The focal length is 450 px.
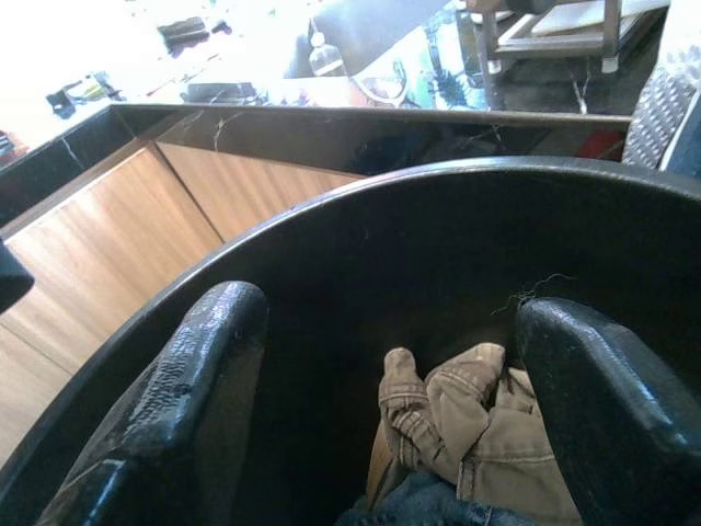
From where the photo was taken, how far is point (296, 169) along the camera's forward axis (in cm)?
75.0

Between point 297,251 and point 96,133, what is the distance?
975mm

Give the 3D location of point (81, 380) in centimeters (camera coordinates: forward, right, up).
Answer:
(21.0, -12.9, -5.6)

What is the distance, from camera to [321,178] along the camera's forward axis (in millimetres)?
712

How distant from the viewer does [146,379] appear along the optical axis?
6.4cm

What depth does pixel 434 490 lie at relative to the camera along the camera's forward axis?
0.26 meters

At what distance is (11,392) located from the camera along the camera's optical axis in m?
1.05

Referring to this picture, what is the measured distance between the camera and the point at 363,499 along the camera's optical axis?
0.31 metres

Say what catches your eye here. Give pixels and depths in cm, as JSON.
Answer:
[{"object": "beige crumpled garment", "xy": [471, 429], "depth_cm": 26.3}]

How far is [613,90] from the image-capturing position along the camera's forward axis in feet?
1.16

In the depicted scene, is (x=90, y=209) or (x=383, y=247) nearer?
(x=383, y=247)

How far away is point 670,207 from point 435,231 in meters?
0.11

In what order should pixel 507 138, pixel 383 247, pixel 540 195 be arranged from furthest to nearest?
pixel 507 138 → pixel 383 247 → pixel 540 195

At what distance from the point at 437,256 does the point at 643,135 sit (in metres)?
0.15

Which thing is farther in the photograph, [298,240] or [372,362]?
[372,362]

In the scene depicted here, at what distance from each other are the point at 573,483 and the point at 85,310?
48.90 inches

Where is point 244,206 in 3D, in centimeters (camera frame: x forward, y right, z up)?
(99.0, -24.3, 12.6)

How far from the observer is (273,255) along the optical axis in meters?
0.25
